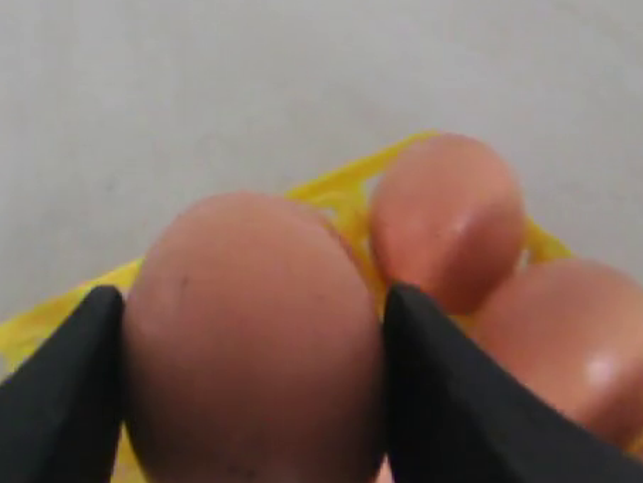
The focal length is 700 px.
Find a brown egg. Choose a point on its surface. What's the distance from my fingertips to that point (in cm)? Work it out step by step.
Where the fingertips would meet: at (255, 335), depth: about 12.0 cm
Brown egg: at (253, 328), depth: about 9.5 cm
Ahead = object depth - fingertip depth = 9.5 - 12.0 = -2.5 cm
Right of the fingertips: about 0.0 cm
Down from the fingertips: about -0.8 cm
Straight-line distance = sqrt(ahead^2 + right^2 + down^2) = sqrt((-2.5)^2 + 0.0^2 + (-0.8)^2) = 2.6 cm
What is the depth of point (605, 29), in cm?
32.3
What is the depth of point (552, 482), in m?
0.067
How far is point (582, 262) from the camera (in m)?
0.153
